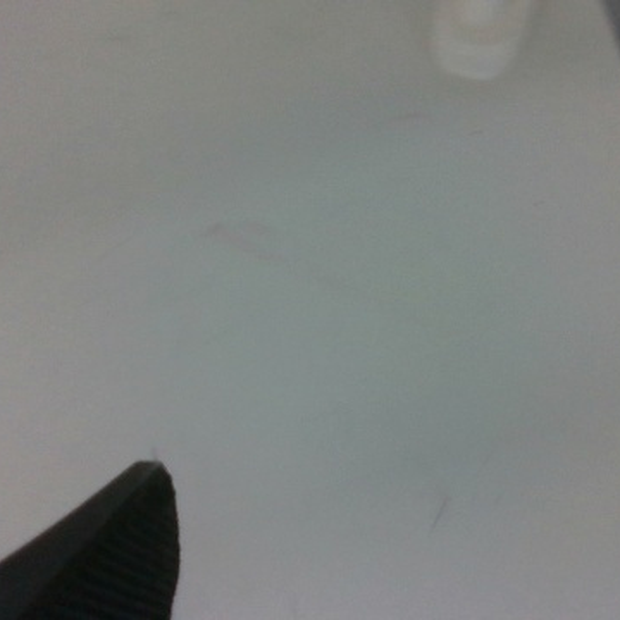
shift to point the fingers at the shoe (mm; count right and up as positive): [+53, +62]
the shoe along-axis offset from the fingertips (mm): 350
